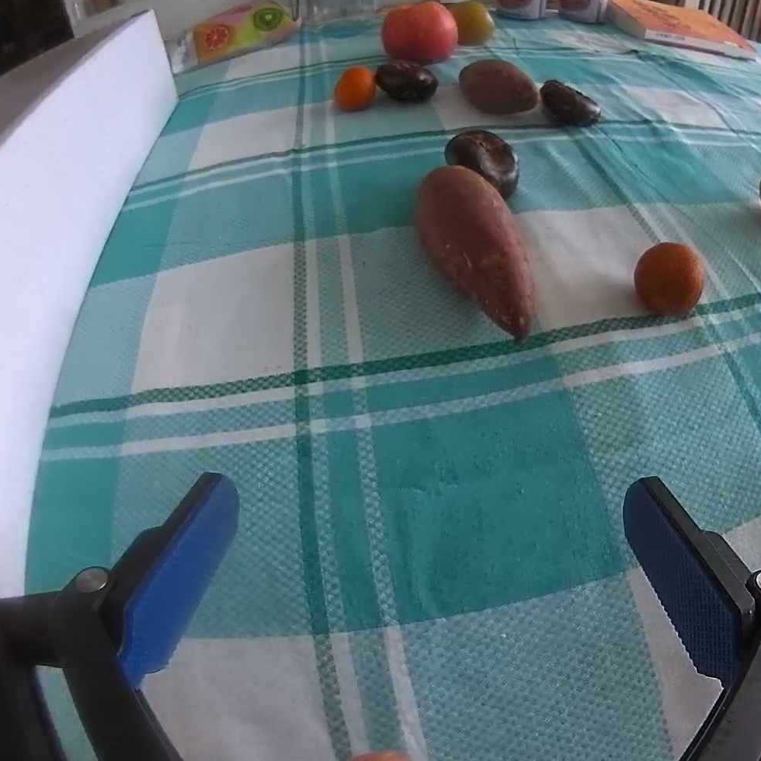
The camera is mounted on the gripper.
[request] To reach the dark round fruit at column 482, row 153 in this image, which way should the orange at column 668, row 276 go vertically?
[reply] up
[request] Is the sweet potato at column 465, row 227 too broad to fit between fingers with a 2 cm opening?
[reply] yes
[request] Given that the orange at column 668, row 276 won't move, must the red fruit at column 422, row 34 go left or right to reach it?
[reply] right
